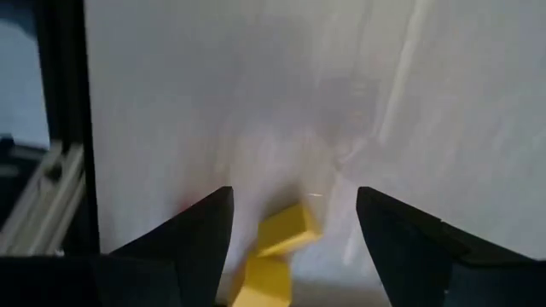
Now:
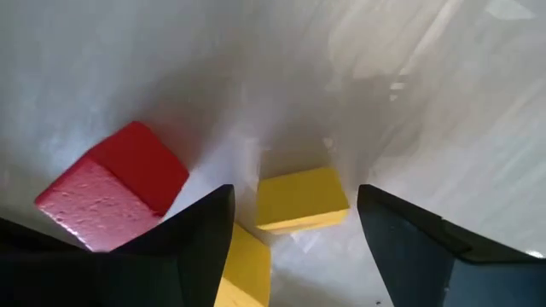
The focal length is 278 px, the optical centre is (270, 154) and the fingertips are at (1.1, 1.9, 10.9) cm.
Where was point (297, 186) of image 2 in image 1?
[284, 222]
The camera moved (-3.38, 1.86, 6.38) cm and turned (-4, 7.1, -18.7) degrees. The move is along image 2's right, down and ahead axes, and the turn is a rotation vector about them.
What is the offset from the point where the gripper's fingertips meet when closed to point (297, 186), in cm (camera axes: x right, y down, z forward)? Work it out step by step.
In image 1: (284, 222)
Lens distortion: small
With the camera's turn undone = (284, 222) rotated by (4, -7.1, 18.7) degrees = (231, 198)
Disparity in x = 231 - 297 = -66 px
Pixels from centre = 231 - 270 = -39 px
Depth = (focal length * move right - pixels from centre * move ahead) / disparity = (278 * (-3.38) - (-39) * 6.38) / (-66) = (-939.64 - (-248.82)) / (-66) = -690.82 / (-66) = 10.5 cm
Right of the camera = (x - centre x) * depth / focal length = (297 - 270) * 10.5 / 278 = 1.0 cm
Down from the camera = (y - centre y) * depth / focal length = (186 - 154) * 10.5 / 278 = 1.2 cm
Offset = (right, down, depth) - fingertips = (1.0, 1.2, 10.5) - (1.1, 1.9, 10.9) = (-0.1, -0.7, -0.4) cm
If I closed now, would that point be between the fingertips? yes
